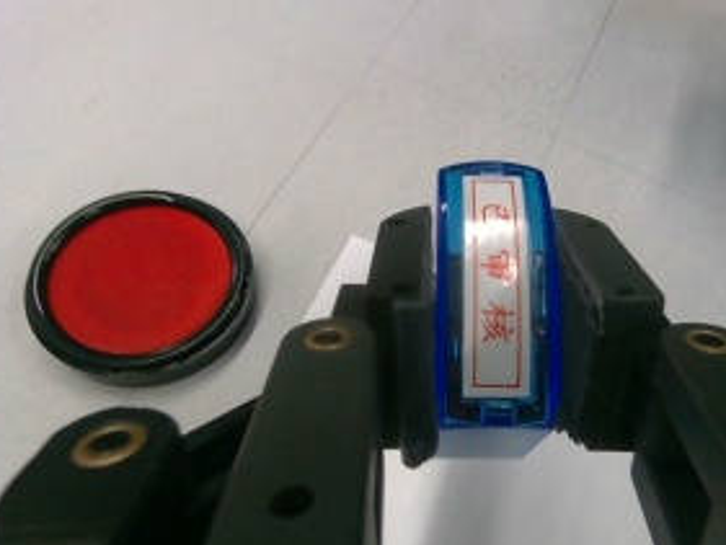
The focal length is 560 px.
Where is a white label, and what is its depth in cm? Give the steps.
Pixel: (497, 347)
Opposite edges: (497, 176), (497, 396)
Span in pixels = 396 − 176 = 220 px
True span ≈ 4.1 cm
Depth = focal length × true span ÷ span in pixels = 560 × 4.1 ÷ 220 = 10.4 cm
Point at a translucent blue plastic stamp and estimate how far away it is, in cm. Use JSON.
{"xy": [497, 313], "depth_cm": 9.7}
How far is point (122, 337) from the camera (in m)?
0.173
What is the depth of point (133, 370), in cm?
16.9
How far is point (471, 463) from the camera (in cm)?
18.4
